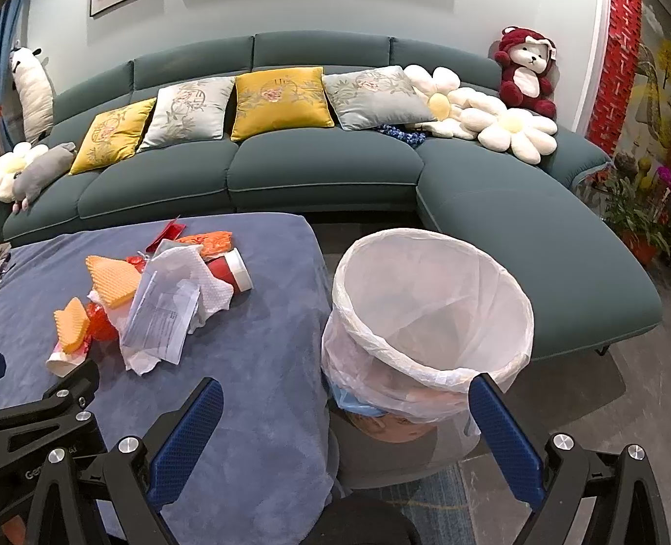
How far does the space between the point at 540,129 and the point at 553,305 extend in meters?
1.14

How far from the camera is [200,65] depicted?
119.2cm

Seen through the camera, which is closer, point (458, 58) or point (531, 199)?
point (531, 199)

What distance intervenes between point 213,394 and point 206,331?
1.019 feet

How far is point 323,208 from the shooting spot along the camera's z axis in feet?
3.58

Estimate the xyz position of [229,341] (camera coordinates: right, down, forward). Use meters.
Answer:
(-0.139, 0.088, 0.370)

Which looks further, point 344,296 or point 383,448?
point 383,448

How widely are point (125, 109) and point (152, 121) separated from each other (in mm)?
269

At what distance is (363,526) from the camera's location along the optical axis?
0.21m

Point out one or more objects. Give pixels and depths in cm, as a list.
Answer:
- bin (431, 314): 48.0 cm

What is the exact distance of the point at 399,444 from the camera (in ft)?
1.34

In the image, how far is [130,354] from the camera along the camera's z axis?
325 millimetres

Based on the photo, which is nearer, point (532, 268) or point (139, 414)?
point (139, 414)

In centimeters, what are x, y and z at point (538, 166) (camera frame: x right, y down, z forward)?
(95.1, -52.9, 114.3)

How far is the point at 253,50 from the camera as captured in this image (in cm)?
121.3

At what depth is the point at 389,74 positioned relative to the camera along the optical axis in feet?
3.86

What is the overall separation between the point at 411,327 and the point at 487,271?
0.568ft

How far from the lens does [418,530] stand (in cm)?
48.1
